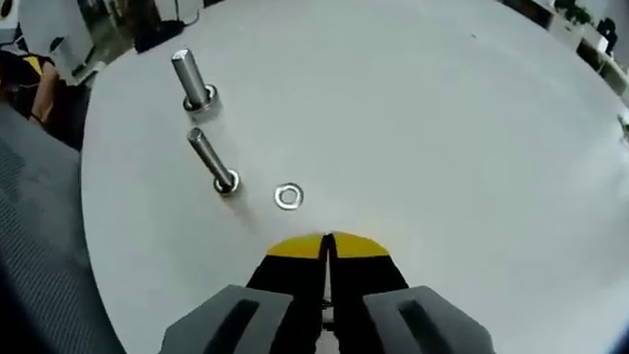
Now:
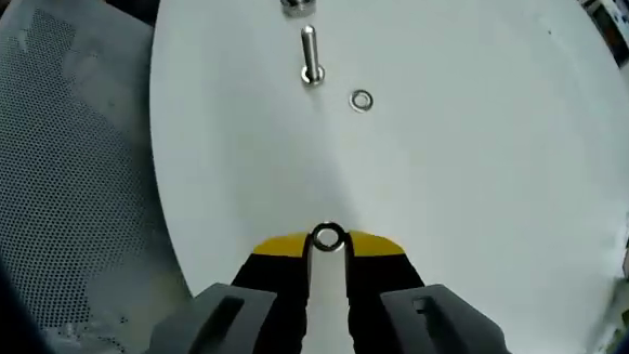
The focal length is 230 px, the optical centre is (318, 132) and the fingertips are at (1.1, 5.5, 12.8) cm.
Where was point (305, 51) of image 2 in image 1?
[205, 160]
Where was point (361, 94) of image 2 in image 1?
[287, 187]
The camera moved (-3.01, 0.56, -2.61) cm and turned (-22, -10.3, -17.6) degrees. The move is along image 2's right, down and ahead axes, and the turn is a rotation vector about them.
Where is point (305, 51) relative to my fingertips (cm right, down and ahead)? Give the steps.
In image 1: (205, 160)
Lens distortion: too large to triangulate
Depth by eye ≈ 15.2 cm
Right of the camera ≈ -0.9 cm
Down from the camera ≈ -5.6 cm
Offset = (right, down, depth) - fingertips = (-0.9, -5.6, 15.2) - (1.1, 5.5, 12.8) = (-2.0, -11.1, 2.4) cm
Is that point where the fingertips would close? no
